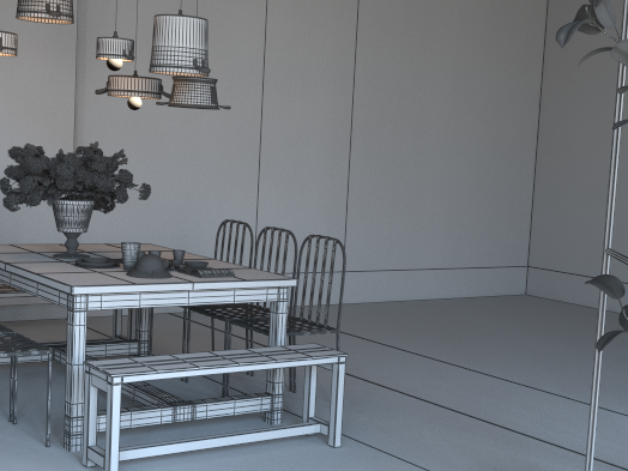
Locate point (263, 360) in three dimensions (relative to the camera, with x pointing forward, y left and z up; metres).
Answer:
(5.03, 0.24, -0.59)

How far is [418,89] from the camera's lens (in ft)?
34.5

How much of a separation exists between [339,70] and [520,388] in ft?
13.6

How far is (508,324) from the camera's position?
31.2ft

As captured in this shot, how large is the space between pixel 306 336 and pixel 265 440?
10.5 ft

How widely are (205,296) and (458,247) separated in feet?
19.7

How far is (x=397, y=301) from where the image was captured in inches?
417

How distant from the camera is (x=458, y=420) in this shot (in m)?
5.96

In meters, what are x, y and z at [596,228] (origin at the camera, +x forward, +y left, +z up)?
(10.83, -2.92, 0.08)

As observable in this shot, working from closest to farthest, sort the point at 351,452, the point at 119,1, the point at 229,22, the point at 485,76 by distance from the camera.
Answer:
the point at 351,452 → the point at 119,1 → the point at 229,22 → the point at 485,76

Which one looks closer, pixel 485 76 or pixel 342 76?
pixel 342 76

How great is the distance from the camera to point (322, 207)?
9996 mm

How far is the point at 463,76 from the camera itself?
10820mm

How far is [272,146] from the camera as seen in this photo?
962 cm

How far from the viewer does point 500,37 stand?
11056 mm

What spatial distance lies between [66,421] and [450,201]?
21.2ft

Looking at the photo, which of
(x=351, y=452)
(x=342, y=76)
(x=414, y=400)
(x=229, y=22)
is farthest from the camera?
(x=342, y=76)

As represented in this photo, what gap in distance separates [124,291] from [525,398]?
9.13ft

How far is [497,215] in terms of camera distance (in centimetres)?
1130

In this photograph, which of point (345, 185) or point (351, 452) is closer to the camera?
point (351, 452)

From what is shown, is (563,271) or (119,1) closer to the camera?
(119,1)

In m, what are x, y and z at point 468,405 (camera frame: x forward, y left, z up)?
(6.32, -0.93, -1.02)

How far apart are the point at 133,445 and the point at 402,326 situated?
4.21 m
